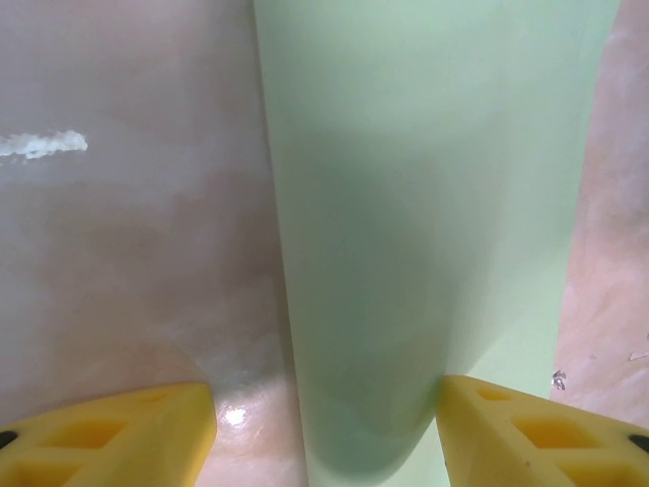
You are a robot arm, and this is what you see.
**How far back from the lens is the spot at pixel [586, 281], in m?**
0.115 metres.

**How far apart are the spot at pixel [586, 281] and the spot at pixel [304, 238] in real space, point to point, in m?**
0.089 metres.

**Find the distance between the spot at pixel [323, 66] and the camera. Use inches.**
2.7 inches.

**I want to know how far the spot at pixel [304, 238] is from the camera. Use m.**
0.079 metres.

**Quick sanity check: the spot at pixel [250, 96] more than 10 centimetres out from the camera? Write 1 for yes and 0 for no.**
0

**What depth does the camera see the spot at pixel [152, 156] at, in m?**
0.066 metres.

